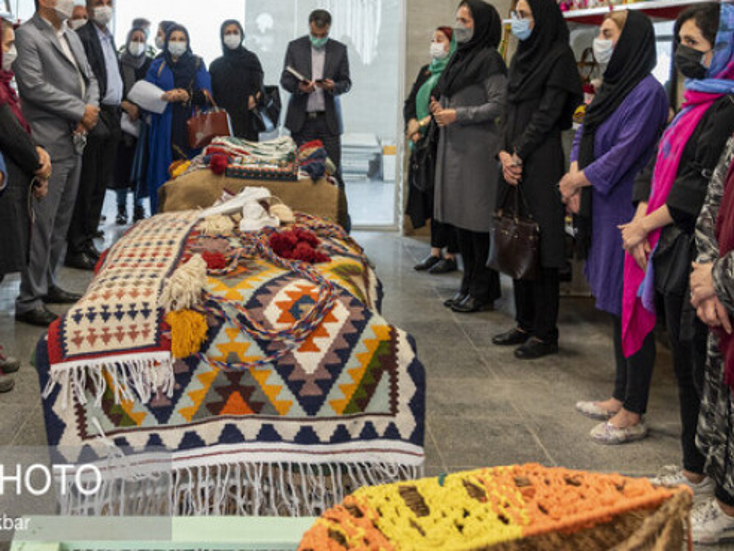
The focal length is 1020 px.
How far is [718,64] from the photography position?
2.96m

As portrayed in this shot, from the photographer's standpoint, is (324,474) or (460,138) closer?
(324,474)

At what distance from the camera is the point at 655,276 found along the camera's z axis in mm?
3130

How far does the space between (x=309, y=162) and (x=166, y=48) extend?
8.69 feet

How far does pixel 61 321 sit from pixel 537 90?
9.14ft

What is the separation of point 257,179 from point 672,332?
237cm

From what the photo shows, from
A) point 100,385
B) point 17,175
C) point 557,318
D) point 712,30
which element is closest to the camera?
point 100,385

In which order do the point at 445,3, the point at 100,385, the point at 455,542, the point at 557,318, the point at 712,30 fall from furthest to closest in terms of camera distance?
1. the point at 445,3
2. the point at 557,318
3. the point at 712,30
4. the point at 100,385
5. the point at 455,542

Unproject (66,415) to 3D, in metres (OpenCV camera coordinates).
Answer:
(-0.74, 0.34, 2.46)

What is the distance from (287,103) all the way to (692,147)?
577 centimetres

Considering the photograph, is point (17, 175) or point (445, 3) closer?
point (17, 175)

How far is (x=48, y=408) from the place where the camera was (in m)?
2.46

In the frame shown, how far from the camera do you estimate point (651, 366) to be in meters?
3.74

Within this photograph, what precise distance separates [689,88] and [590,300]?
3.21 m

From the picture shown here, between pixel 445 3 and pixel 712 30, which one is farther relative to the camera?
pixel 445 3

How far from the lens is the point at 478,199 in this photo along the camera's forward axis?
5386 mm

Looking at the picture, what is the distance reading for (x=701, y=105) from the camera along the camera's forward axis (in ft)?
9.88

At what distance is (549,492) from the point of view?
4.14 ft

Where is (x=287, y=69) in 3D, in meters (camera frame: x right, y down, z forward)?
(-0.59, -1.52, 7.50)

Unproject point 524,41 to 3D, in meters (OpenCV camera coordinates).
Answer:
(0.71, -1.06, 4.61)

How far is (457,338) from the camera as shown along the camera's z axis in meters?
5.15

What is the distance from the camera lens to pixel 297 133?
7576 millimetres

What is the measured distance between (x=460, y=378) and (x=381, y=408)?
189cm
